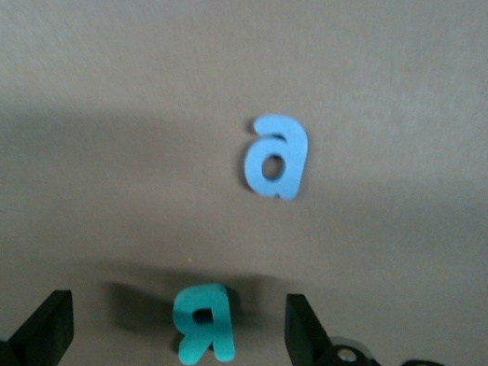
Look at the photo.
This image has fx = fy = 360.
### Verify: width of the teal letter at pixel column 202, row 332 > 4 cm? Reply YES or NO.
NO

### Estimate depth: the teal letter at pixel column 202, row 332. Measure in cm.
16 cm

